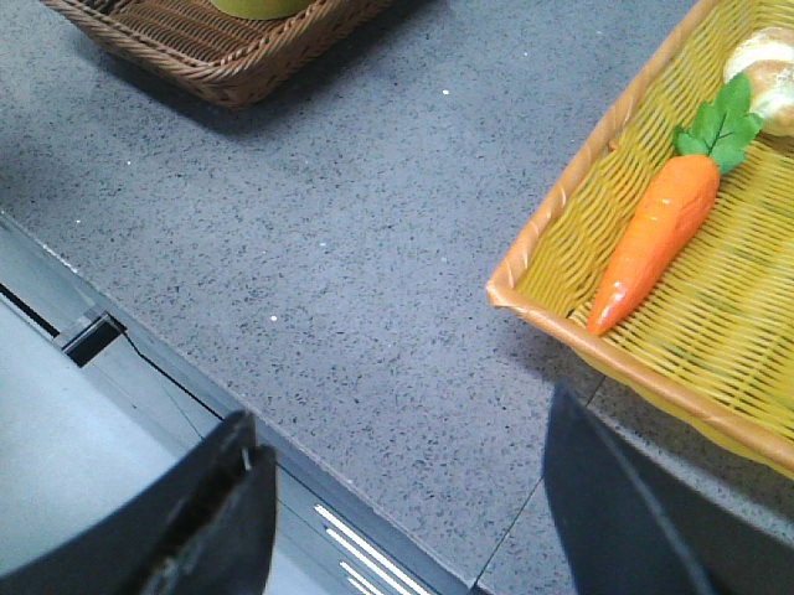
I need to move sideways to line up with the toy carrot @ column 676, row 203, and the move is 161 millimeters to the right.
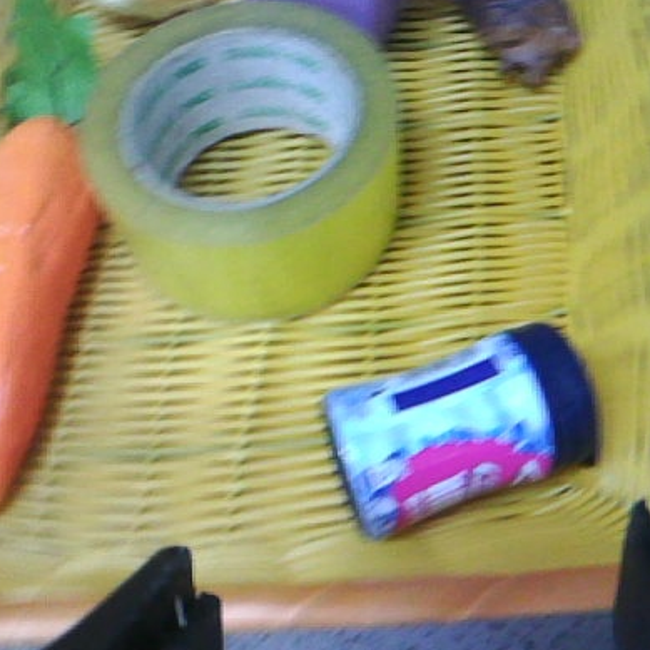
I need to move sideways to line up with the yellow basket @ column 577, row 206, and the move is 67 millimeters to the right.
